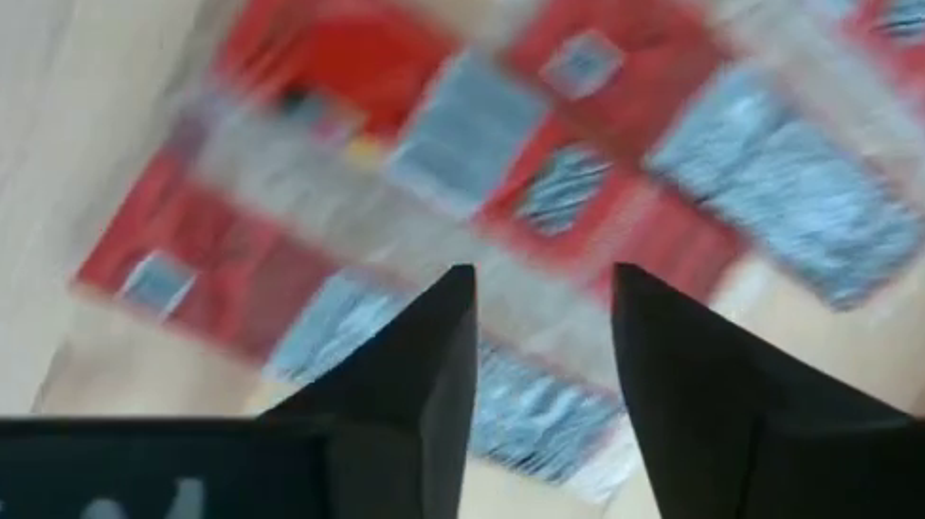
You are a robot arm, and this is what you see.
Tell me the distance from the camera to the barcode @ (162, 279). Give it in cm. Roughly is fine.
15
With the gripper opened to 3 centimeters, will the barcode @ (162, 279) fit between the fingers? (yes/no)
Yes.
